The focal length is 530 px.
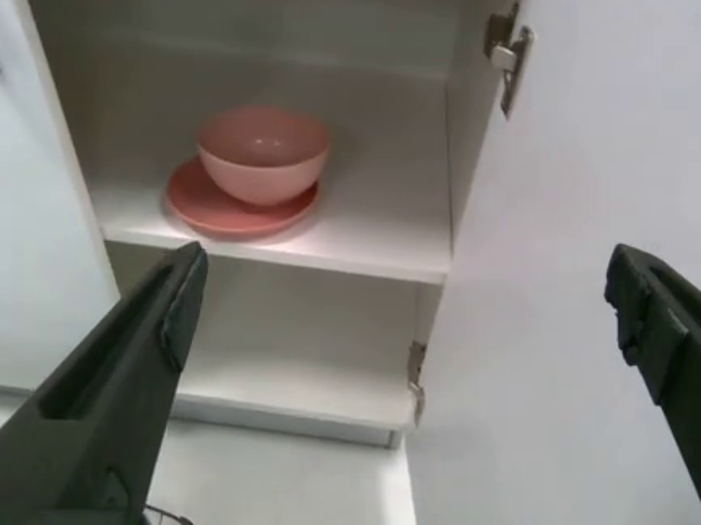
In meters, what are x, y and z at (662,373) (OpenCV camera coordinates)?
(0.058, 0.020, 0.095)

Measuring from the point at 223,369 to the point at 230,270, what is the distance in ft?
0.58

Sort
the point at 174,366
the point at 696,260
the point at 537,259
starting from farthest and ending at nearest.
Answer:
the point at 537,259
the point at 696,260
the point at 174,366

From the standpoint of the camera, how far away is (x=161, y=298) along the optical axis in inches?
3.55

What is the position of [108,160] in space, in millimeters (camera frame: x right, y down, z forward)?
(-295, -125, 660)

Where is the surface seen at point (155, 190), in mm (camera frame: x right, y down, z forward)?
(-228, -83, 631)

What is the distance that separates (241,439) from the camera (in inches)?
31.35

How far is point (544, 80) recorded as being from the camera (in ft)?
1.07

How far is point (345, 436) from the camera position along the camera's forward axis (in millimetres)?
799

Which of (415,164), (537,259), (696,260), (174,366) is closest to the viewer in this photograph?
(174,366)

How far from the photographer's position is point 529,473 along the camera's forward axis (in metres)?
0.33

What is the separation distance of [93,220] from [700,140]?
545mm

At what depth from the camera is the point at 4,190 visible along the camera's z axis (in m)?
0.53

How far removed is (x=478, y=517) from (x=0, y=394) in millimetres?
769

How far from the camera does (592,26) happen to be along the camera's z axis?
0.27 metres

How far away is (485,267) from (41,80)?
0.40m

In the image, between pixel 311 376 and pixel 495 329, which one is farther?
pixel 311 376

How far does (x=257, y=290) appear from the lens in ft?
2.74

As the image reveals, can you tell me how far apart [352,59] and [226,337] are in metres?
0.48

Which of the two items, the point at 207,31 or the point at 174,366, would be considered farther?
the point at 207,31

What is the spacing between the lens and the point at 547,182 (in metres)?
0.32

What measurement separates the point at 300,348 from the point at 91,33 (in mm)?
594

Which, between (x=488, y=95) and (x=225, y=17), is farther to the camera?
(x=225, y=17)
